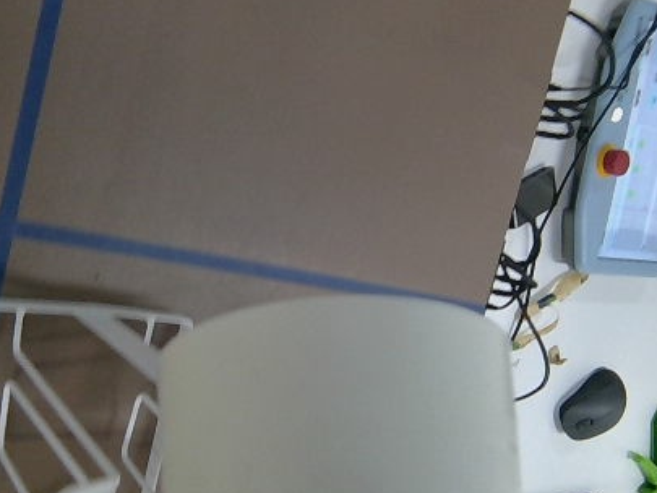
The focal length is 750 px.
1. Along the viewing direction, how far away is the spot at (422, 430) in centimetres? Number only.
11.6
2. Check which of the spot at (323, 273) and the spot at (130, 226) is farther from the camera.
spot at (323, 273)
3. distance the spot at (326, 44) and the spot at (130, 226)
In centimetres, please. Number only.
17.4
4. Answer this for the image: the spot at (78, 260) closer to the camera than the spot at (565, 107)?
Yes.
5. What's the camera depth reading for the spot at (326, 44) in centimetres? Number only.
48.8
